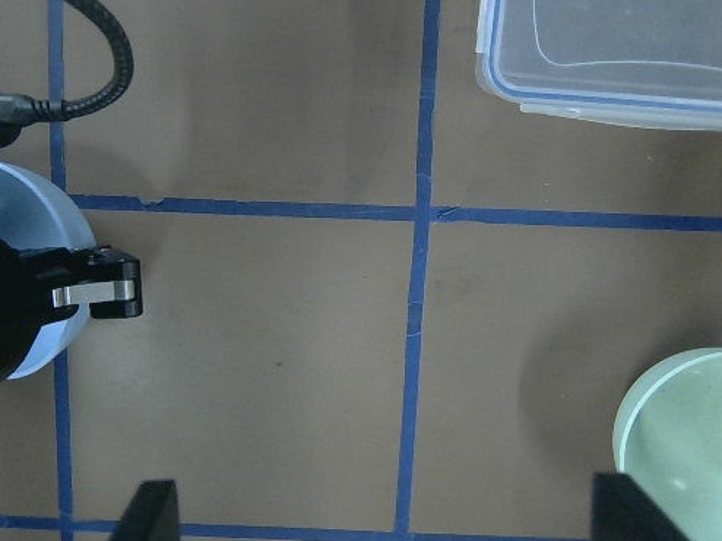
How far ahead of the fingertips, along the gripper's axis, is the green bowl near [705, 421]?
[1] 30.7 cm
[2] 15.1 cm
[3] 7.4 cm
[1] 30.7 cm
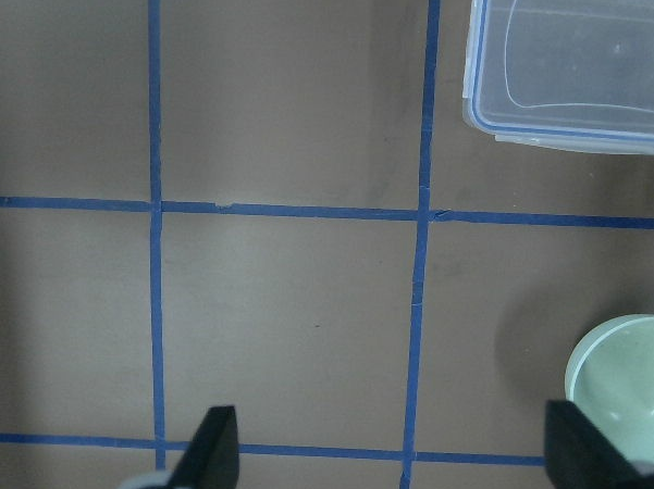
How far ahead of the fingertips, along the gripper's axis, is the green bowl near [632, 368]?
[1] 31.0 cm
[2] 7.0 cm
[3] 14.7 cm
[1] 31.0 cm
